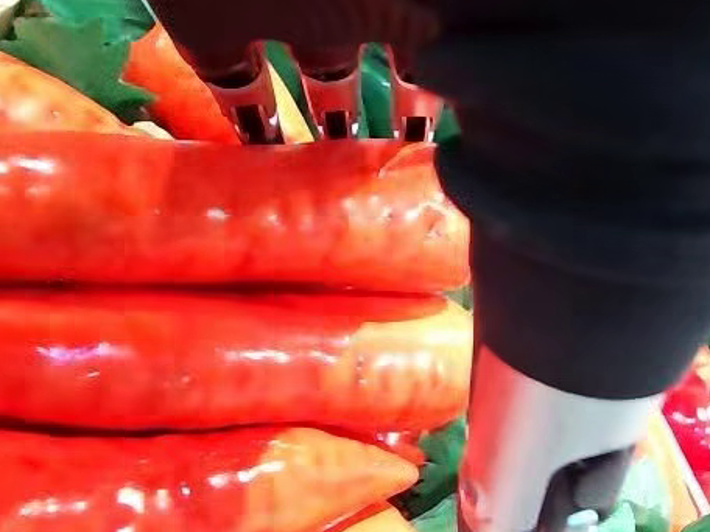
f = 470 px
What's the depth of the carrot @ (158, 215) in this frame? 106mm
The spot at (541, 25) is how far from the camera? 47mm
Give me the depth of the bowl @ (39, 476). can't see any bowl
